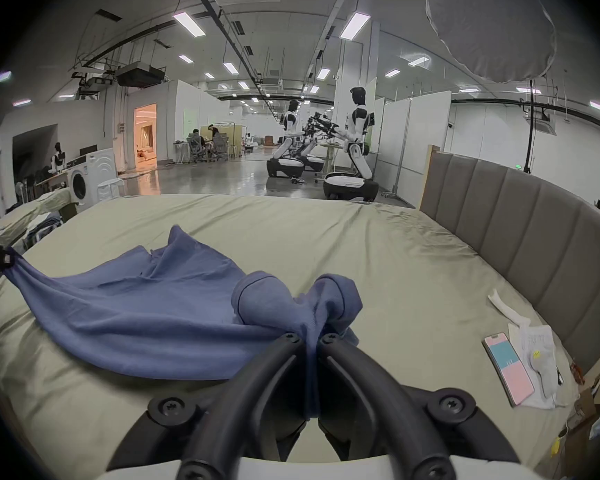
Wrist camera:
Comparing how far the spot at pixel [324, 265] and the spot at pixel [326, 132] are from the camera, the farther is the spot at pixel [326, 132].
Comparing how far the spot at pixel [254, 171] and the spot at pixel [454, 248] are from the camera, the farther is the spot at pixel [254, 171].
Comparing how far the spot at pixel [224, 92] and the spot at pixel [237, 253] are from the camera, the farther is the spot at pixel [224, 92].
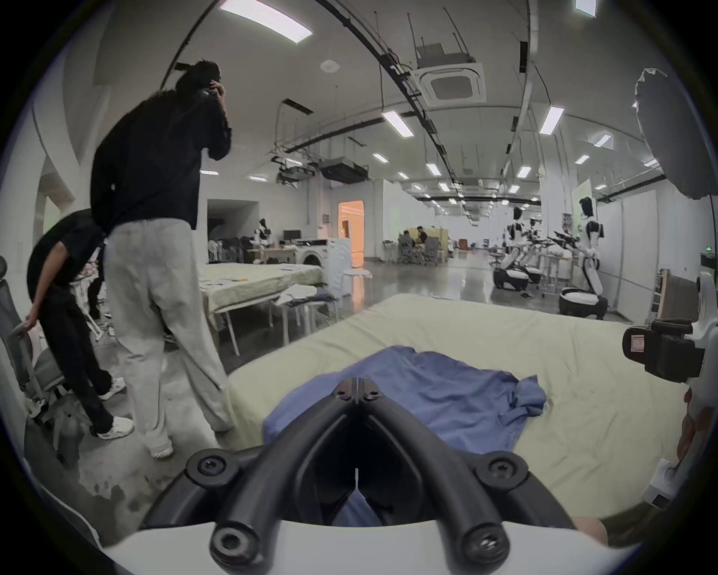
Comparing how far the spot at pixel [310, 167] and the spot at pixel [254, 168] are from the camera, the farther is the spot at pixel [310, 167].
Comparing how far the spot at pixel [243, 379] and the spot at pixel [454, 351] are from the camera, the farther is the spot at pixel [454, 351].
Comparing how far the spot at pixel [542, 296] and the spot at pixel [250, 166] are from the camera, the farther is the spot at pixel [250, 166].
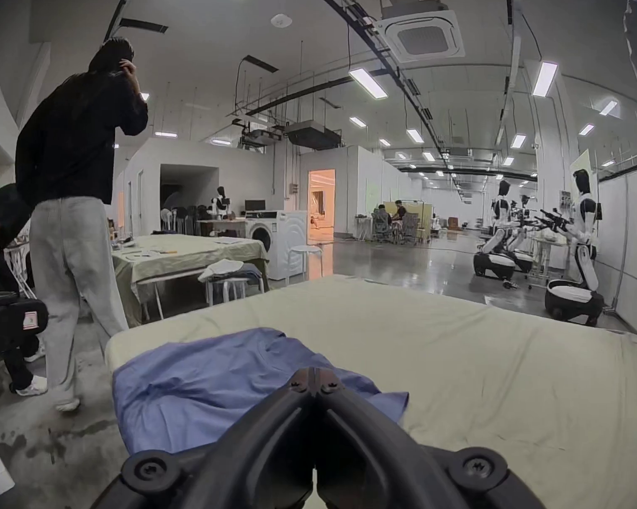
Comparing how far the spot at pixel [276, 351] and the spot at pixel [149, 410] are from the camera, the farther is the spot at pixel [276, 351].
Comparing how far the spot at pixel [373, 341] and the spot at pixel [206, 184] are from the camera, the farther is the spot at pixel [206, 184].
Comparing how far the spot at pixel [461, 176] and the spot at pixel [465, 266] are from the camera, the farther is the spot at pixel [461, 176].
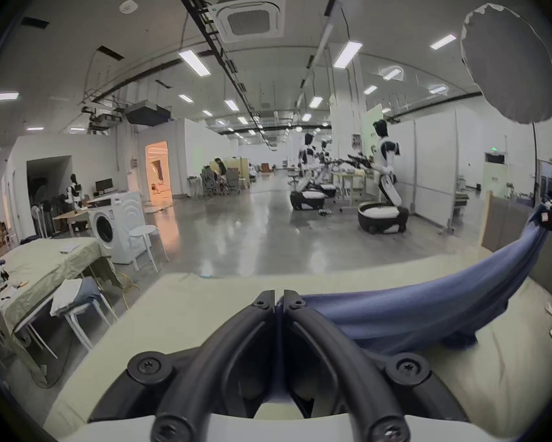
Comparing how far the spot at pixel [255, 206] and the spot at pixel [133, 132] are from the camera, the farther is the spot at pixel [133, 132].
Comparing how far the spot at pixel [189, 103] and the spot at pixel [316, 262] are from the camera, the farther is the spot at pixel [189, 103].
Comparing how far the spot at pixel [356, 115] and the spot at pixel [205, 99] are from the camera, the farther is the spot at pixel [205, 99].
